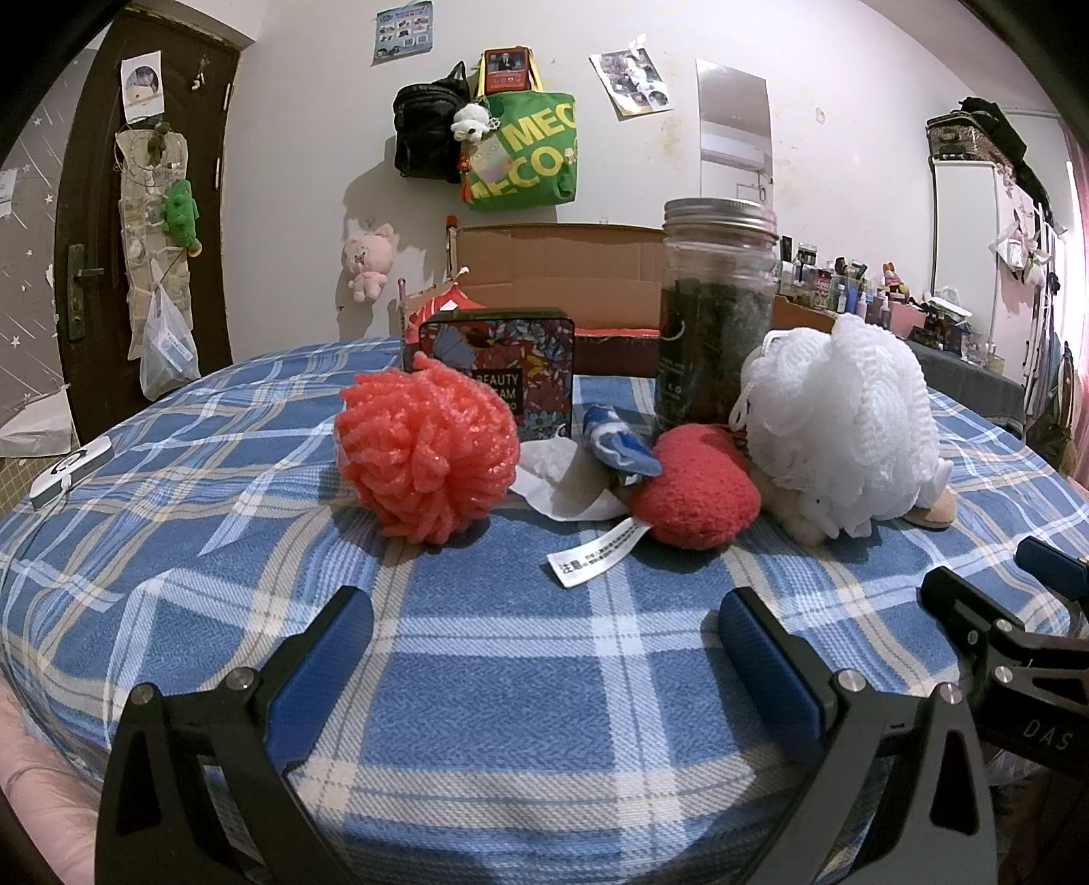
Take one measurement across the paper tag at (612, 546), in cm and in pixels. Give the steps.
True size ≈ 3.2 cm
Edge pixels: (555, 573), (645, 532)
Size in pixels = √((645 - 555)² + (573 - 532)²) = 99 px
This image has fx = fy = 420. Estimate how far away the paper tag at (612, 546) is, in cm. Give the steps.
Depth = focal length × true size / size in pixels = 420 × 3.2 / 99 = 13.6 cm
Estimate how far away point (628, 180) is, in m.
1.103
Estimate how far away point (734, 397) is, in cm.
18.1
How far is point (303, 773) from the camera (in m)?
0.061
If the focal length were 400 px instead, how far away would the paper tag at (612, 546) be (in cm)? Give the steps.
Depth = focal length × true size / size in pixels = 400 × 3.2 / 99 = 12.9 cm
